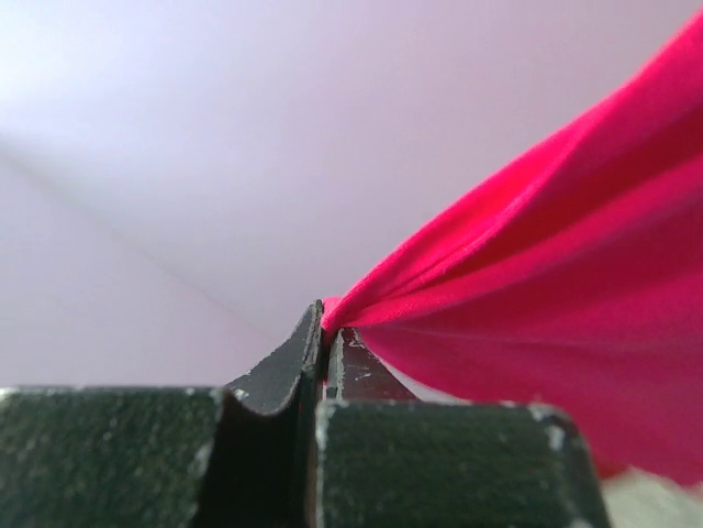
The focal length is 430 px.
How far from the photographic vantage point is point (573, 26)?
0.558 m

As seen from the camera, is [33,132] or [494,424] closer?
[494,424]

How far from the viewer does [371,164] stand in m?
0.626

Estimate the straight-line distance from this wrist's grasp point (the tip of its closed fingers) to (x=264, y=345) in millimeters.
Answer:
589

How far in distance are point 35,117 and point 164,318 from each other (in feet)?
1.068

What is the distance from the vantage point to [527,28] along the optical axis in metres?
0.557

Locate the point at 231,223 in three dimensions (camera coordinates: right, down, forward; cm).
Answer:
(-18.1, -6.5, 65.6)

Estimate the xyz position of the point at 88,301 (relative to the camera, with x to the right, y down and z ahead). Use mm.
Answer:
(-324, 43, 527)

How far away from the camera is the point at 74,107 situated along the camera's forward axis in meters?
0.578

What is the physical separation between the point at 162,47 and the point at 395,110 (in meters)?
0.317

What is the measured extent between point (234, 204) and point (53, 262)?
24.4cm

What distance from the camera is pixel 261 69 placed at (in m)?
0.565

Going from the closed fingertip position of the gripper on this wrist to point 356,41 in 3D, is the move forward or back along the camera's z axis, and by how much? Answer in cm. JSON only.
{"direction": "forward", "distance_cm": 40.6}

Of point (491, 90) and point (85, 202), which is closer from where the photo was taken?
point (491, 90)

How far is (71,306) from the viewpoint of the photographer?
0.507m

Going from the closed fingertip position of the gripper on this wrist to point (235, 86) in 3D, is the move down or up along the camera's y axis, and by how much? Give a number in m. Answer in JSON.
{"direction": "up", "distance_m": 0.259}

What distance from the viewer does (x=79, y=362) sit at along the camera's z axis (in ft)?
1.519

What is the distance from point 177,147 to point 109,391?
637 millimetres

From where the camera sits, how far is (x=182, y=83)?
1.863 feet

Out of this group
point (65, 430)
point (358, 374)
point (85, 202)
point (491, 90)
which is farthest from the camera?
point (85, 202)

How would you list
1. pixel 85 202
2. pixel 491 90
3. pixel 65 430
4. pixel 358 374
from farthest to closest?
pixel 85 202
pixel 491 90
pixel 358 374
pixel 65 430

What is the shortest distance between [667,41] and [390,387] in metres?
0.720

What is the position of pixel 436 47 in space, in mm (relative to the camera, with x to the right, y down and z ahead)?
(114, -288, 563)

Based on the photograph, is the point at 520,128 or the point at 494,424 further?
the point at 520,128

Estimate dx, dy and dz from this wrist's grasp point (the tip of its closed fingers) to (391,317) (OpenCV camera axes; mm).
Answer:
(19, -2, -17)

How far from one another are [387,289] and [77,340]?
0.477m

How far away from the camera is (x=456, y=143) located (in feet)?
2.028
